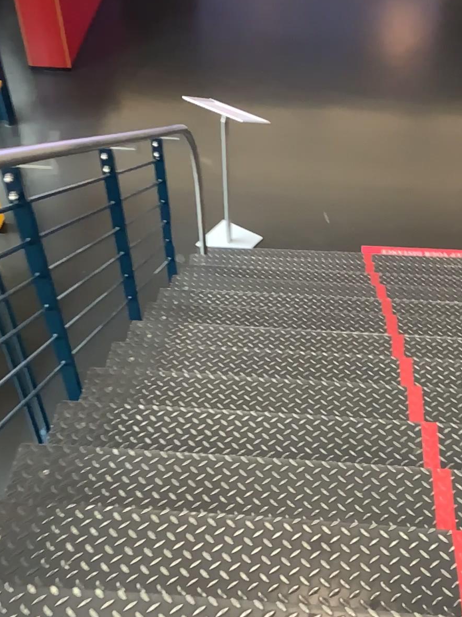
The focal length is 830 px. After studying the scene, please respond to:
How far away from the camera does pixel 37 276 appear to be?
8.19 feet

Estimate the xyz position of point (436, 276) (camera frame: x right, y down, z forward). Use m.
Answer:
(1.18, -0.18, 4.75)

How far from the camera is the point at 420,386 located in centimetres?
293

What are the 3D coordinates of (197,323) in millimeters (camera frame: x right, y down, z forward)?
(-147, 69, 3674)

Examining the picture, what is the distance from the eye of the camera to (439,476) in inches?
80.6

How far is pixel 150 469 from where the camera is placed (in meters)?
2.22

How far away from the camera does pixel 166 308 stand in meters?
3.97

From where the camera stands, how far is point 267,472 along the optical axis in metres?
2.19

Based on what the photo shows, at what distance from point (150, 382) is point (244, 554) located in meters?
1.19

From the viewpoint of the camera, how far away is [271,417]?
257 cm

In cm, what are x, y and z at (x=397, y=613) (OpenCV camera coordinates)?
(32, 60, 158)

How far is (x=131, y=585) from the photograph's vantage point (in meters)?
1.68

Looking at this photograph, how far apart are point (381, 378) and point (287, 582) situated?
138 centimetres

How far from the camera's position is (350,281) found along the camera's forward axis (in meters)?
4.56
